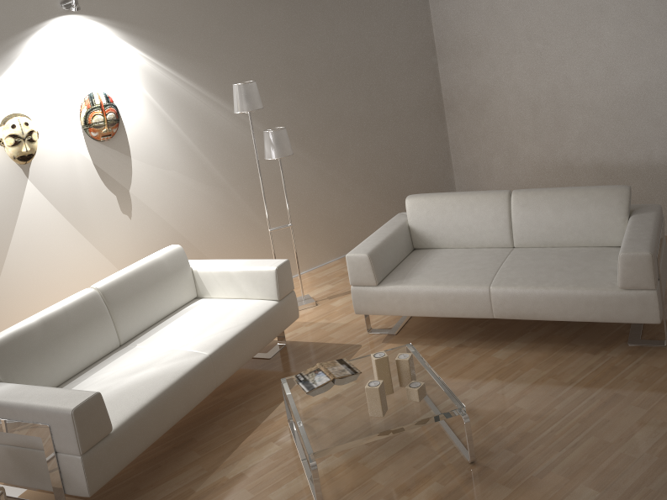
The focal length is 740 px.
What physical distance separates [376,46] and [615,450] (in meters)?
4.12

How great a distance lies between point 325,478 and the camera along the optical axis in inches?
137

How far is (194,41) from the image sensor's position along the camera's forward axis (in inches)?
209

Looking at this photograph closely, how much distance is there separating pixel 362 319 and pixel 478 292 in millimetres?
1068

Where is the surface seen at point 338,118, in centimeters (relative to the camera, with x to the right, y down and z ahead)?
(4, -111, 620)

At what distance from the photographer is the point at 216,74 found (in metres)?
5.45

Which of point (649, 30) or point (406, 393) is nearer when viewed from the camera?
point (406, 393)

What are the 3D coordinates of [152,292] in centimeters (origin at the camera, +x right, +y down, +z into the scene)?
(-106, 23, 452)

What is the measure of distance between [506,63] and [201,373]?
12.6 feet

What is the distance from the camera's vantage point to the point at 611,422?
137 inches

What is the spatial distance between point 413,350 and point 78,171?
8.38ft

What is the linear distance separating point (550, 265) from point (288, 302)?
5.22 feet

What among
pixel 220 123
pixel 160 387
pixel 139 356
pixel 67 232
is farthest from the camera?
pixel 220 123

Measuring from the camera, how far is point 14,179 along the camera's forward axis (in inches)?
186

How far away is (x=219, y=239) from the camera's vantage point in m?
5.68

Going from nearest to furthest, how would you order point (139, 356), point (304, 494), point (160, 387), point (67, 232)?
point (304, 494)
point (160, 387)
point (139, 356)
point (67, 232)

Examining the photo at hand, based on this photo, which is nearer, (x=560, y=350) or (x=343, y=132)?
(x=560, y=350)

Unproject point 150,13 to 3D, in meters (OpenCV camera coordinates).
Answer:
(-1.30, -1.65, 5.06)

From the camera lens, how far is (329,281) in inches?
232

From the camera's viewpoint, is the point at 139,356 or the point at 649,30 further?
the point at 649,30

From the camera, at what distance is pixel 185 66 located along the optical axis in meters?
5.29

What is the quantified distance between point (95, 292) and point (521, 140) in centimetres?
383

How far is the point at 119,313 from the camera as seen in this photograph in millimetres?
4300
